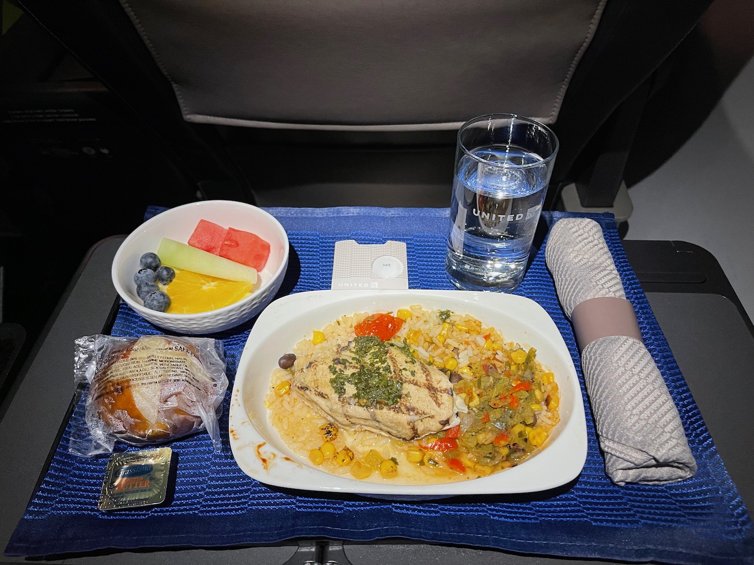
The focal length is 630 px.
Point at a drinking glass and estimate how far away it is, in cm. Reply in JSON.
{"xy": [497, 200], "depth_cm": 41.5}
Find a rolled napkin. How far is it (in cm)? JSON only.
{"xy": [615, 362], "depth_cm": 38.5}
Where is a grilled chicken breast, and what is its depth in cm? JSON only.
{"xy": [378, 416], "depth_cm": 36.8}
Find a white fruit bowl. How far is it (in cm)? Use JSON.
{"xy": [182, 232], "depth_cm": 47.9}
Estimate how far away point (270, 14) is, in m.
0.423
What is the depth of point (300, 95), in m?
0.484
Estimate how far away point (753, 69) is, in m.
0.582
